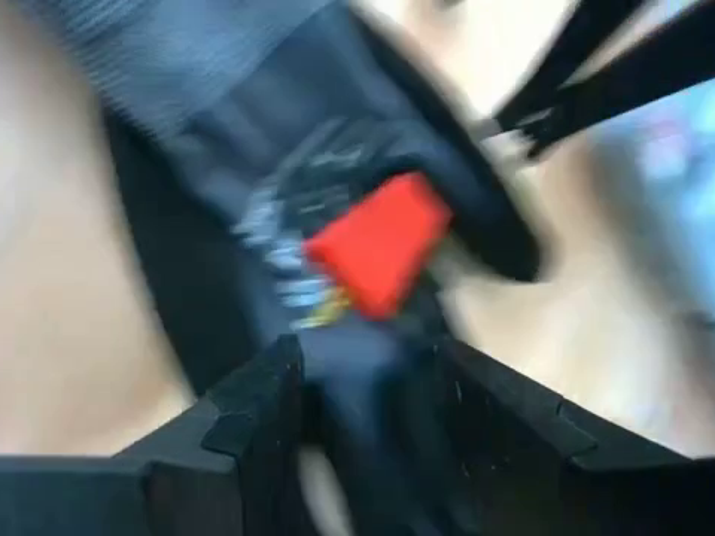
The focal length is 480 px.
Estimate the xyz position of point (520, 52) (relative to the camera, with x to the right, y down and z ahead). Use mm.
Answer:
(56, -74, 170)

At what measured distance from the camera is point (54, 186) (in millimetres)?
96

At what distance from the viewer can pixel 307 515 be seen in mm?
127

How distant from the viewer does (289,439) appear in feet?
0.27

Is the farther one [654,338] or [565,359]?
[654,338]

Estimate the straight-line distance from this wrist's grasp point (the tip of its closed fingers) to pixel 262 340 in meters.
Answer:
0.03

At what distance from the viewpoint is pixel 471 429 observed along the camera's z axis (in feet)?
0.29

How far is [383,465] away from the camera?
135 millimetres

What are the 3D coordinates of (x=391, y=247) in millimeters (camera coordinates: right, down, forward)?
(9, -5, 131)

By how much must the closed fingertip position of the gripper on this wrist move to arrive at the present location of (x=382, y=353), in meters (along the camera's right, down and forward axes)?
(0.003, 0.004, 0.026)

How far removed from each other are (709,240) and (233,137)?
22.2cm

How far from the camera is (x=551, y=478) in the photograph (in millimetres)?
63

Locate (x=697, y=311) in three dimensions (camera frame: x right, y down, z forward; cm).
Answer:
(16.4, 2.1, 24.1)

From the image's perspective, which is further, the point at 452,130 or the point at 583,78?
the point at 452,130

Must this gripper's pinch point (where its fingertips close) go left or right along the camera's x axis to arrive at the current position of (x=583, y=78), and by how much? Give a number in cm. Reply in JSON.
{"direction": "right", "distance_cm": 4.1}

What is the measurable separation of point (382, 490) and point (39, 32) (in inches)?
5.44

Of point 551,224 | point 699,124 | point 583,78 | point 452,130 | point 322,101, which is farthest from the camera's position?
point 699,124

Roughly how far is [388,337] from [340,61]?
0.07 m

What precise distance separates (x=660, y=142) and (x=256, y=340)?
0.18 meters

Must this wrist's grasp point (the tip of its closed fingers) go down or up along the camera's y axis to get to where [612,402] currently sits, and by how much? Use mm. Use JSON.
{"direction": "down", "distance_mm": 38}

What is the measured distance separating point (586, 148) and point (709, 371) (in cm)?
15.3

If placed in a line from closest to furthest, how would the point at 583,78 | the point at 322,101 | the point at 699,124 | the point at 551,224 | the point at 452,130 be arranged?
the point at 583,78 → the point at 322,101 → the point at 452,130 → the point at 551,224 → the point at 699,124

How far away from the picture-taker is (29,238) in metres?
0.09

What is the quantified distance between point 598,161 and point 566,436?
0.16m

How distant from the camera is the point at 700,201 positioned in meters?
0.22

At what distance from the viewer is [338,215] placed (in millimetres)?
125
